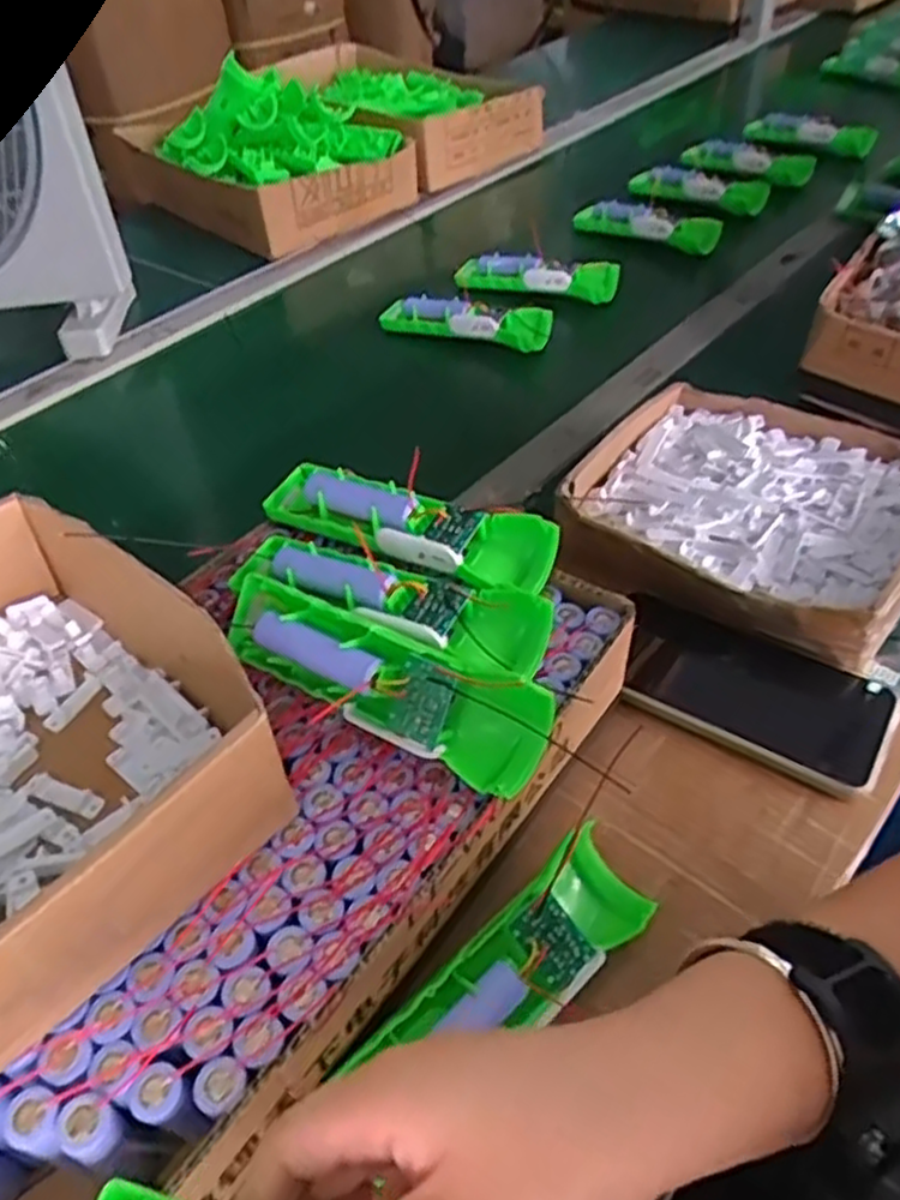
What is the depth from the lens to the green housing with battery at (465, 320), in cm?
81.3
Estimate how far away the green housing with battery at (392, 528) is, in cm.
46.7
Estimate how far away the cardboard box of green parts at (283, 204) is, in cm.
105.3
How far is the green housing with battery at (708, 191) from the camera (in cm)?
104.6
